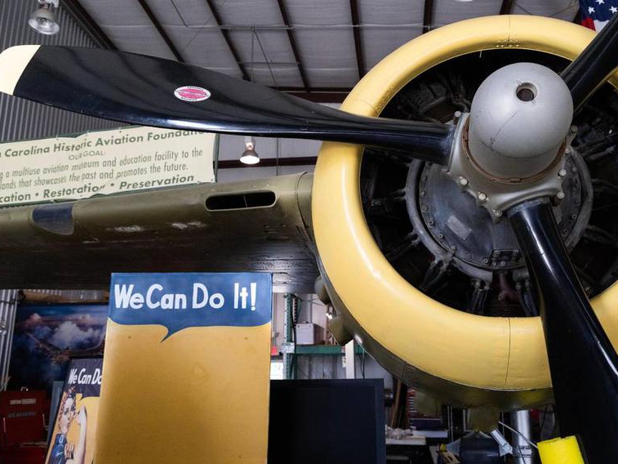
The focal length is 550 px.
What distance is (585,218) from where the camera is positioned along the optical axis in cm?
216

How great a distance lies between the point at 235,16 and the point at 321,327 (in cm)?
729

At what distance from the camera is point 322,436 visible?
2.21 metres

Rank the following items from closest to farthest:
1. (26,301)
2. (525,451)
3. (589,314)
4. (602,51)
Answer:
1. (589,314)
2. (602,51)
3. (525,451)
4. (26,301)

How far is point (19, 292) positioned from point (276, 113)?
1146 centimetres

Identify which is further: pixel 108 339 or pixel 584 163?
pixel 584 163

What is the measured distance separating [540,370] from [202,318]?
1.12 metres

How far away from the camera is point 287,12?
36.2 ft

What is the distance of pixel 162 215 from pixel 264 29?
9.80m

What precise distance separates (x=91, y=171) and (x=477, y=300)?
2744 millimetres

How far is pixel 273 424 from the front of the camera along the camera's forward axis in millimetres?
2275

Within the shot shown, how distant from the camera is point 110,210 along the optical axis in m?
3.01

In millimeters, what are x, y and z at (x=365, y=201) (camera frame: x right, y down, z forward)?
(250, -136, 2429)

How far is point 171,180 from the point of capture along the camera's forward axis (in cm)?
337

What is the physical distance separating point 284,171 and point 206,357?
47.7 feet

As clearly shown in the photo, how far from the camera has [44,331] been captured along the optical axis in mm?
11720

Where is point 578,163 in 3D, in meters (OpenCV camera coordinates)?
(1.09, -0.28, 2.21)

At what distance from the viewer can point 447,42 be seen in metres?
2.22

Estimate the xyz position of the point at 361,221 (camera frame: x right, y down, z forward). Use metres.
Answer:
(0.19, -0.04, 2.02)

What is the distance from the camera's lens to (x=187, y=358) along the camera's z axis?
5.78ft

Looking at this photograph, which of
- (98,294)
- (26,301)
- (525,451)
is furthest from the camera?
(98,294)

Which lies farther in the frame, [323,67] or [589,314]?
[323,67]

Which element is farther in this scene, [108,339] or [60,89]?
[60,89]
